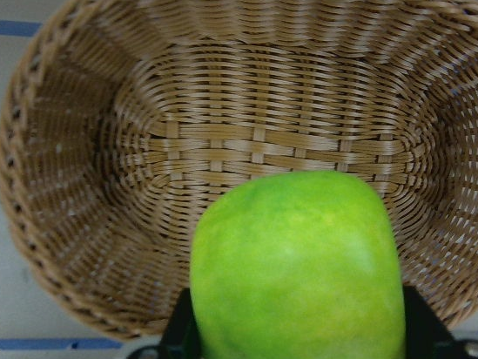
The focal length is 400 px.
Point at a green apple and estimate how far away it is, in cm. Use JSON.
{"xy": [295, 275], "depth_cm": 14.2}
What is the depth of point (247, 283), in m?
0.14
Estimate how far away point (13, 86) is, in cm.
22.2
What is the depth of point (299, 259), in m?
0.14
